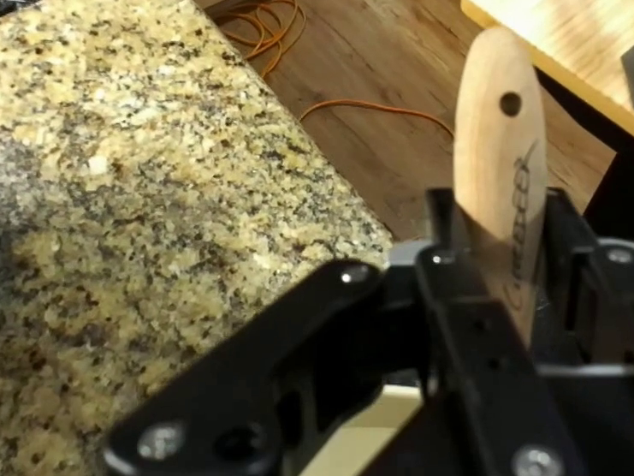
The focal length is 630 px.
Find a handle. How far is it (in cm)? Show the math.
Position in the image: (499, 174)
Edges: (453, 184), (546, 184)
Span in pixels = 546 - 453 = 93 px
Real span ~ 2.2 cm
Depth = focal length * real span / span in pixels = 630 * 2.2 / 93 = 14.9 cm
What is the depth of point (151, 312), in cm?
37.4
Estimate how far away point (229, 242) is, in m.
0.401
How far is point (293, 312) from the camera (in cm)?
10.8
